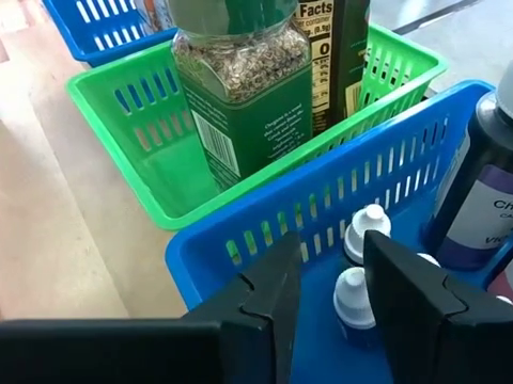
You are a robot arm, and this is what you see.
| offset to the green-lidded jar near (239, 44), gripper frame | 32 millimetres to the left, 61 millimetres up, 28 millimetres forward. |
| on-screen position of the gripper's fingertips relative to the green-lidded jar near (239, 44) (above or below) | Below. |
